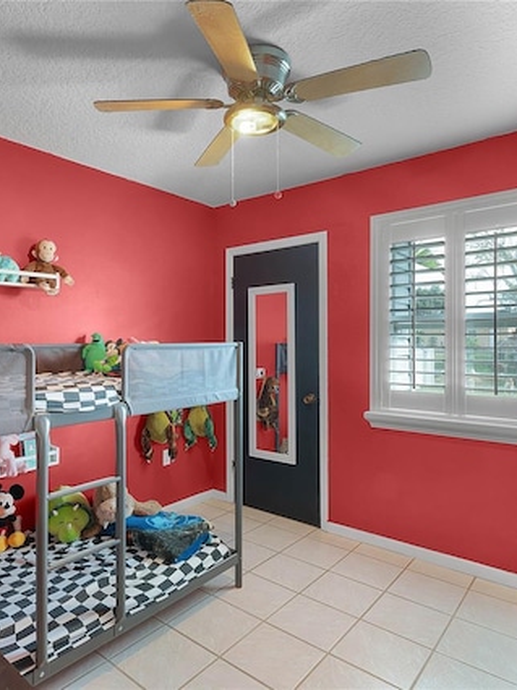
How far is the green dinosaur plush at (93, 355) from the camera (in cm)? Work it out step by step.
Endpoints: (93, 333), (93, 373)
Actual span ≈ 24.3 cm
Apparent span = 373 - 333 = 40 px
Focal length ≈ 450 px
Distance = focal length * actual span / apparent span = 450 * 24.3 / 40 = 273.4 cm
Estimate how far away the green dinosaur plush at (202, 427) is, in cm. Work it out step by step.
Endpoints: (208, 407), (208, 446)
Actual span ≈ 32.6 cm
Apparent span = 446 - 407 = 39 px
Distance = focal length * actual span / apparent span = 450 * 32.6 / 39 = 376.2 cm
